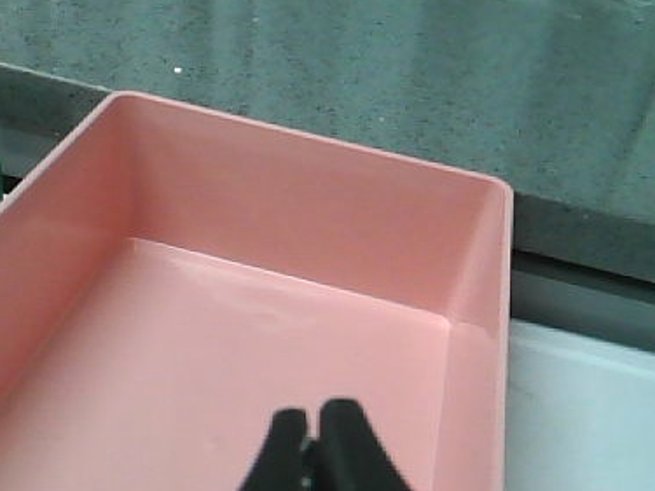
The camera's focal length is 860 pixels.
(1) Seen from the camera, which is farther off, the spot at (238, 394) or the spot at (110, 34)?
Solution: The spot at (110, 34).
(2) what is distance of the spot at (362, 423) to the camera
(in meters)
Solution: About 0.105 meters.
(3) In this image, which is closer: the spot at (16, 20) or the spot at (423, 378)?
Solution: The spot at (423, 378).
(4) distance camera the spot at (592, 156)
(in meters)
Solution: About 0.565 meters.
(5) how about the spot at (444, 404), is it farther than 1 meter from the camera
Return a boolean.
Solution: False
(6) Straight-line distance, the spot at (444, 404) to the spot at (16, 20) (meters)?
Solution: About 0.376 meters.
